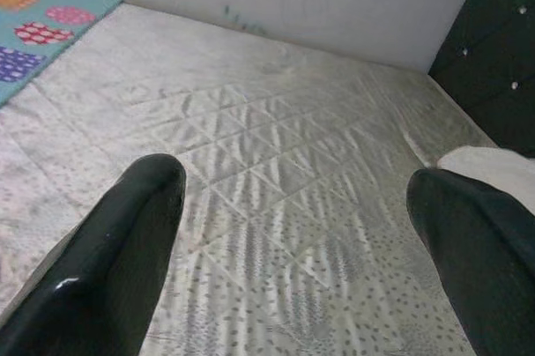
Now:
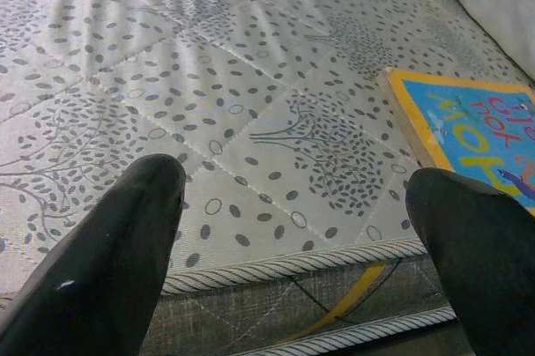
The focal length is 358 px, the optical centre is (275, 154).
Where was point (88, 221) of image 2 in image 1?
on the gripper
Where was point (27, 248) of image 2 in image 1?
out of view
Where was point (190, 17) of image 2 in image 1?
[306, 335]
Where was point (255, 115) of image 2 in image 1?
out of view
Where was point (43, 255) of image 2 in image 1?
out of view
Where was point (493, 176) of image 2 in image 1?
out of view
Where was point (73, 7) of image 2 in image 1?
[235, 331]
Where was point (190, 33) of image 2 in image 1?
[307, 355]
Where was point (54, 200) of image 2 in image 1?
out of view
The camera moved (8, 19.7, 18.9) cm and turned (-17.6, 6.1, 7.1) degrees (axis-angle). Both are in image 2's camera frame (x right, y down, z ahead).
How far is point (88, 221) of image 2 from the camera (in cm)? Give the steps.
Match in image 1: it moves with the camera, so can't triangulate
Depth ~ 6.7 cm
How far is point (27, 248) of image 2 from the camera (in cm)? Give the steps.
Match in image 1: out of view, so can't triangulate
Depth ~ 16.7 cm
